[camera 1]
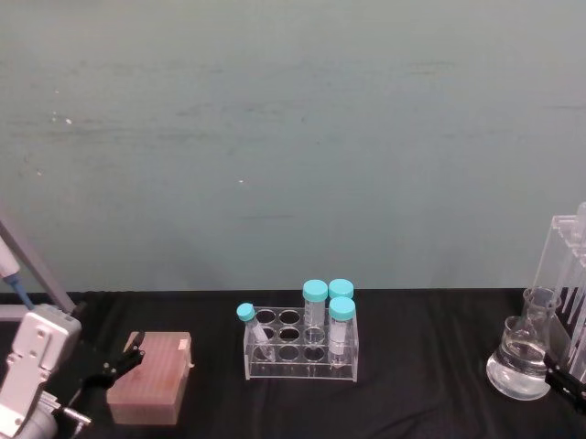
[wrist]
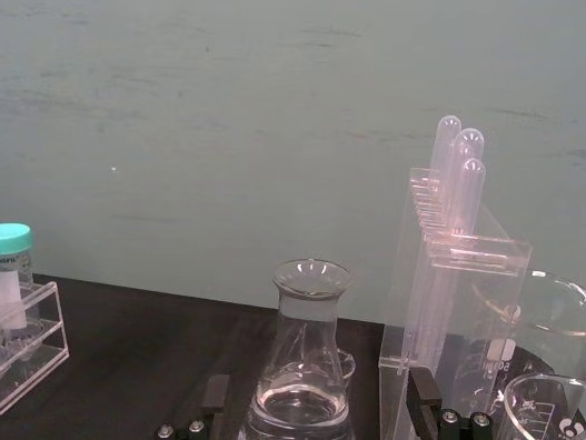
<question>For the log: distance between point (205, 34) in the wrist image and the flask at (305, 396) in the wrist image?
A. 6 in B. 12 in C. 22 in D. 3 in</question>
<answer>C</answer>
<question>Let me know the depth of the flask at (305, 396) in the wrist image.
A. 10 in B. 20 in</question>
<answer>A</answer>
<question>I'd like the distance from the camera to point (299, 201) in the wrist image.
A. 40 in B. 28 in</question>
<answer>B</answer>
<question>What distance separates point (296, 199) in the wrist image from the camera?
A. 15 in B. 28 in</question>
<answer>B</answer>
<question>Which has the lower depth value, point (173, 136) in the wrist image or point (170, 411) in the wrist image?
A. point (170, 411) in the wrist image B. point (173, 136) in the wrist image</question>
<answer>A</answer>
